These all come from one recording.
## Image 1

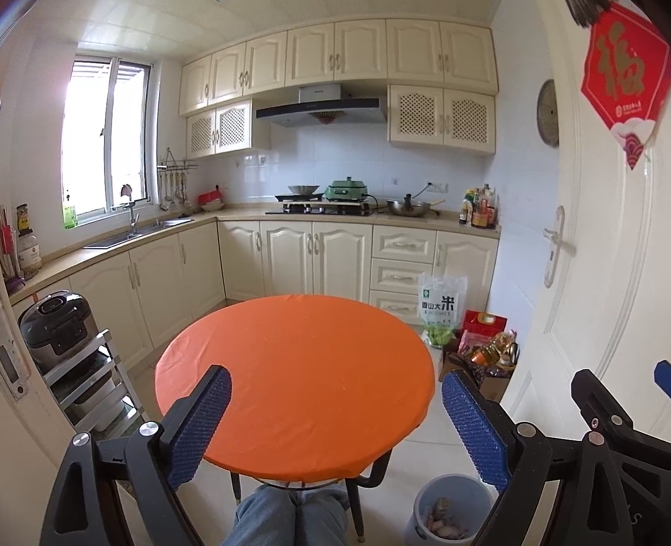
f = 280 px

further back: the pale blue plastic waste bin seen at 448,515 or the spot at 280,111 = The spot at 280,111
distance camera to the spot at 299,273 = 210 centimeters
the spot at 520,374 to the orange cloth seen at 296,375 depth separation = 25 centimeters
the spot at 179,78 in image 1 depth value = 192 centimeters
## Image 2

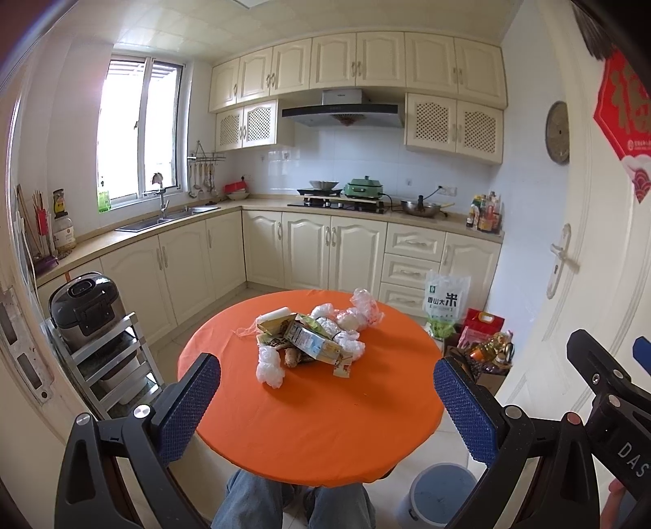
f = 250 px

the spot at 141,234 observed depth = 111 centimeters
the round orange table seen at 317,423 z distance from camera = 34 centimeters
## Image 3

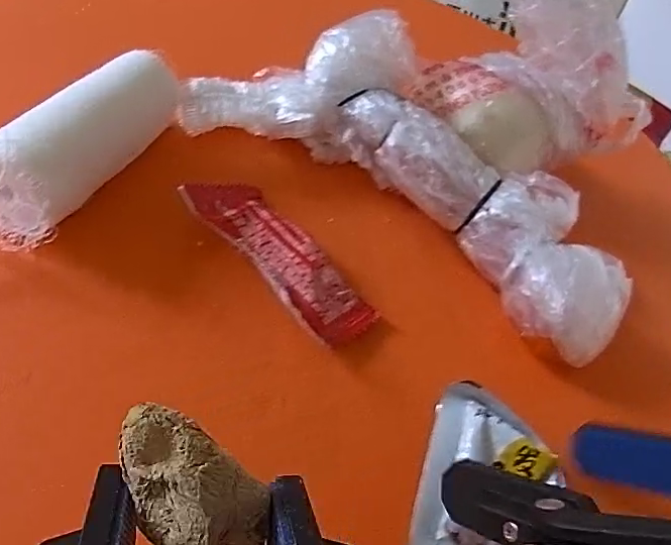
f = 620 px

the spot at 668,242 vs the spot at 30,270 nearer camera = The spot at 30,270
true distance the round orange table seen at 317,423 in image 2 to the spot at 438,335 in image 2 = 149 centimeters
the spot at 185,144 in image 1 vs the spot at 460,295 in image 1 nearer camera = The spot at 460,295 in image 1
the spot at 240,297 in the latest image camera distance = 23 centimeters
